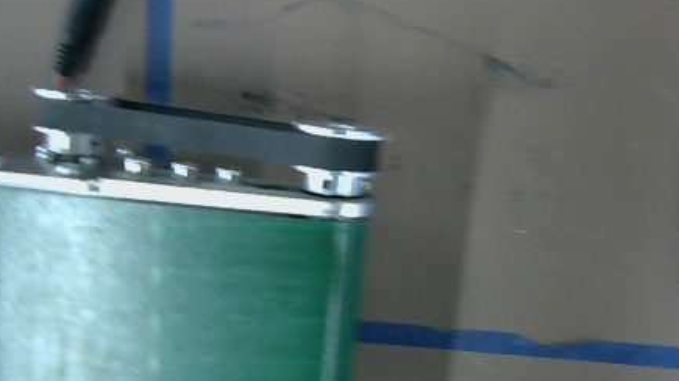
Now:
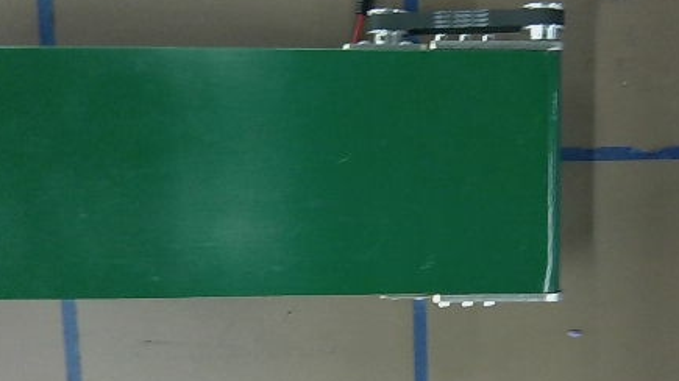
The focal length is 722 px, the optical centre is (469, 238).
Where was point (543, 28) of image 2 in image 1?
[333, 177]
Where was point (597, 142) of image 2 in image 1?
[461, 322]
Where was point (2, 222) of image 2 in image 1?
out of view
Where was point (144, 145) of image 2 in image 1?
out of view
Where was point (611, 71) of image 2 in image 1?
[499, 209]
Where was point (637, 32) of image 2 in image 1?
[552, 149]
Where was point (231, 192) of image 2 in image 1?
out of view
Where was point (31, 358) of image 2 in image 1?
out of view
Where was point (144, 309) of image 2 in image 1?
out of view
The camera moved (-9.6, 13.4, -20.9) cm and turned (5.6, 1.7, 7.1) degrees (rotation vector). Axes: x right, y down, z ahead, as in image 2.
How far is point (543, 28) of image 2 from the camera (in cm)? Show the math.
Match in image 1: (333, 177)
Lens distortion: small
With the camera's turn undone = (333, 177) rotated by (-5.6, -1.7, -7.1) degrees = (309, 266)
Parallax in y = 266 - 28 = 238 px
Pixels from centre = 266 - 238 = 28 px
Depth = (focal length × move down - pixels from centre × move ahead) / parallax = (722 × 13.4 - 28 × (-20.9)) / 238 = (9674.8 - (-585.2)) / 238 = 10260 / 238 = 43.1 cm
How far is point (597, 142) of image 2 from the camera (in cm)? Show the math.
Match in image 1: (461, 322)
Lens distortion: small
With the camera's turn undone = (461, 322) rotated by (-5.6, -1.7, -7.1) degrees = (454, 396)
Parallax in y = 396 - 142 = 254 px
Pixels from centre = 396 - 238 = 158 px
Depth = (focal length × move down - pixels from centre × move ahead) / parallax = (722 × 13.4 - 158 × (-20.9)) / 254 = (9674.8 - (-3302.2)) / 254 = 12977 / 254 = 51.1 cm
